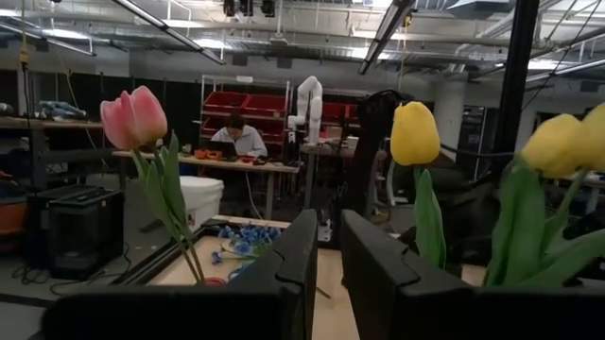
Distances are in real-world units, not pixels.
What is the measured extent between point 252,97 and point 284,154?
909 mm

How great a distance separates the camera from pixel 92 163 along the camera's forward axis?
3.31 meters

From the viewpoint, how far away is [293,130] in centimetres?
279.6

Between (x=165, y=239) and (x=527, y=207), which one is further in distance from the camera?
(x=165, y=239)

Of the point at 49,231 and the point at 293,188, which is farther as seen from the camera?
the point at 293,188

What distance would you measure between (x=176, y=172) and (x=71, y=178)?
3.76m

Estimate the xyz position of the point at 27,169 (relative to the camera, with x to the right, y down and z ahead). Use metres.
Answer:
(-2.453, -0.027, 2.685)

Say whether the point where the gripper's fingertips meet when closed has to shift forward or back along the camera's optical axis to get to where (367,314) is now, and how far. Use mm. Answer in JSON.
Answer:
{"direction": "back", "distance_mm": 32}

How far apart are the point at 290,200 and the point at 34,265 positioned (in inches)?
91.66

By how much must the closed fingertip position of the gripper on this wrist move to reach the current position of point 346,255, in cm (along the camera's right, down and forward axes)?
(0.3, 0.7, -1.5)

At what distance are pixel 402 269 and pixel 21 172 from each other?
143.35 inches

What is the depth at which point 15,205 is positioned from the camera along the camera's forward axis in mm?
2044

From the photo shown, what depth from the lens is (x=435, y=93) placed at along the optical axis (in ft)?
16.09

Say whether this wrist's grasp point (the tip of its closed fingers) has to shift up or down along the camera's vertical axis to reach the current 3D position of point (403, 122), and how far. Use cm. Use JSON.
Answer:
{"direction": "up", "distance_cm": 5.5}

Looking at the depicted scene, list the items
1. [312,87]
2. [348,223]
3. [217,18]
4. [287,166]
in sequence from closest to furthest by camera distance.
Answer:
1. [348,223]
2. [312,87]
3. [287,166]
4. [217,18]

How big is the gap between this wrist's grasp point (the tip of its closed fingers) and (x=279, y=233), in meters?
0.68

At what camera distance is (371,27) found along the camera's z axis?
3.89 metres

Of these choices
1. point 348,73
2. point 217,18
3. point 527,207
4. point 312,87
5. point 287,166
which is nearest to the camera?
point 527,207

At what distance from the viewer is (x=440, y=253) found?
223 mm

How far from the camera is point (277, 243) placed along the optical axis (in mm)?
77

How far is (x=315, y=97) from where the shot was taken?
8.316ft

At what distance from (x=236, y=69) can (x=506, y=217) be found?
5009mm

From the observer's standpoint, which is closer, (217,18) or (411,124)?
(411,124)

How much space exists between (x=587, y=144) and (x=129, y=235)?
122.91 inches

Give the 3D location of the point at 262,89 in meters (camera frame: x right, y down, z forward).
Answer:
(-0.501, -0.990, 3.634)

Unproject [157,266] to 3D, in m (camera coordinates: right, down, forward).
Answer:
(-0.288, 0.185, 0.596)

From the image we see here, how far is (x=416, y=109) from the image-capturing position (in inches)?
8.50
